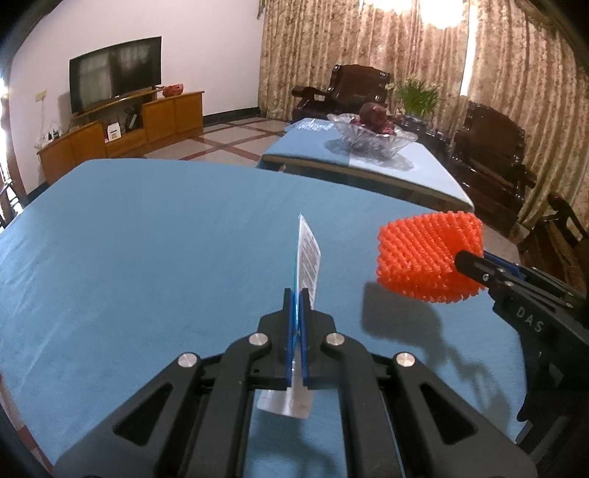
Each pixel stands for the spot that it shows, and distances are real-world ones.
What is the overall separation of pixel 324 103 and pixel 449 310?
2.670 meters

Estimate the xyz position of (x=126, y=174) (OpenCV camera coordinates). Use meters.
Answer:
(-0.423, -0.168, 0.432)

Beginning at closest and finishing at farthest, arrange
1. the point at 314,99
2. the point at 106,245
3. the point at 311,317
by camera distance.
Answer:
1. the point at 311,317
2. the point at 106,245
3. the point at 314,99

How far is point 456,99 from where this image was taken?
5.158ft

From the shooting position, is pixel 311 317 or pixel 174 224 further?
pixel 174 224

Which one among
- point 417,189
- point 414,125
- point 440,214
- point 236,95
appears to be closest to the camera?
point 440,214

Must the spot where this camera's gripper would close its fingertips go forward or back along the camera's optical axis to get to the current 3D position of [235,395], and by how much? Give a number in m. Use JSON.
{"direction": "back", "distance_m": 0.082}

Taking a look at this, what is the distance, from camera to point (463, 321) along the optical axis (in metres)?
0.204

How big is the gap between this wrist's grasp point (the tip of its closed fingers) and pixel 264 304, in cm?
9.6

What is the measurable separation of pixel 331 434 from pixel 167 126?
2.918m

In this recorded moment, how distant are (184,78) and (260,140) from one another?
1492mm

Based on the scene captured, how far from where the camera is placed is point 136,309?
18.9cm

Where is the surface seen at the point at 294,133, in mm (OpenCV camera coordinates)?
(-4, -366, 705)

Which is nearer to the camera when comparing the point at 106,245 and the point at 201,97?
the point at 106,245

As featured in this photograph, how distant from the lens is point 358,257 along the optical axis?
0.277 metres

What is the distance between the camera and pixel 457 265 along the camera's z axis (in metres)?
0.146

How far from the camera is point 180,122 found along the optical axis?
220.9cm

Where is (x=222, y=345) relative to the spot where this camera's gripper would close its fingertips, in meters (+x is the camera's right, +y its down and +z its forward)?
(-0.065, 0.058, 0.048)

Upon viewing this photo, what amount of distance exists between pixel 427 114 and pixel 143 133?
293.2 cm

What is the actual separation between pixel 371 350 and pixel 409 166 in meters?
0.567

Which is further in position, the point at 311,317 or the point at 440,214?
the point at 440,214

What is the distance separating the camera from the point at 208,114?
2780mm

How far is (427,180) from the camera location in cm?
51.1

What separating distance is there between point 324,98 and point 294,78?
0.868 m

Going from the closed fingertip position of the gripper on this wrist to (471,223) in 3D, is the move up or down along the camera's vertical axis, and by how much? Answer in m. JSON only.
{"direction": "up", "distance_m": 0.051}

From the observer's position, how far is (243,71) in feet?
9.082

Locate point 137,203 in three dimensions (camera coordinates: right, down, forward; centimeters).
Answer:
(-29.2, -7.1, 33.8)
